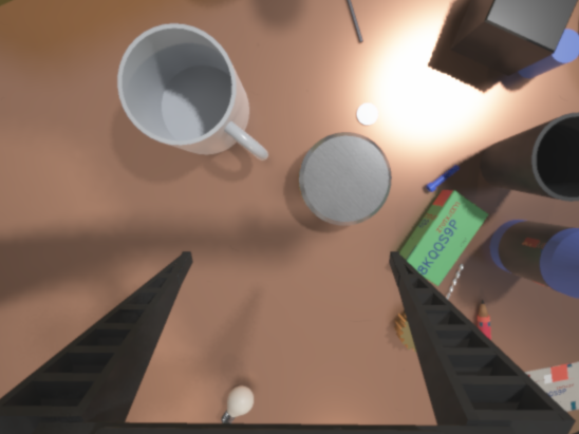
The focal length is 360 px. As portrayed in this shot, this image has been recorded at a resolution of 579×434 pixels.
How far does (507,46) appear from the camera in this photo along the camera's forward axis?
30.3 centimetres

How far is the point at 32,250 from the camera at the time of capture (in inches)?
14.34

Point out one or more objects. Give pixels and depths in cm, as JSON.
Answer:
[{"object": "coin", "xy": [367, 114], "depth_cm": 35.0}, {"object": "can", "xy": [344, 178], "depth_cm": 32.3}, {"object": "mug", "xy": [185, 91], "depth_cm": 34.6}, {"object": "bolt", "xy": [442, 178], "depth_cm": 35.0}, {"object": "cup", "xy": [560, 158], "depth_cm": 31.0}, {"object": "box", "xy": [443, 234], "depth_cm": 33.4}]

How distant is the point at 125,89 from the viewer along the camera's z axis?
27.2cm

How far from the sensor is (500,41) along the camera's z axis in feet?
0.99

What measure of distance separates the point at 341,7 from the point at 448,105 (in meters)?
0.14

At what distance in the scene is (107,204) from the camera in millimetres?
360

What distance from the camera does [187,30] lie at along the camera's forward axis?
0.866ft

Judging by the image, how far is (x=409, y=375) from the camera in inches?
14.79

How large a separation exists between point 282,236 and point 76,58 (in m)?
0.26

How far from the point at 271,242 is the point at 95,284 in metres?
0.18

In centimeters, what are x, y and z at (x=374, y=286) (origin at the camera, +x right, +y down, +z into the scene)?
(8.8, 7.2, 36.7)

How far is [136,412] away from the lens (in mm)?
379

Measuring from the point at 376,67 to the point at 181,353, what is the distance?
1.143 ft

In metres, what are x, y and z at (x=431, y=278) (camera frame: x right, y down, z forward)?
(0.136, 0.059, 0.337)
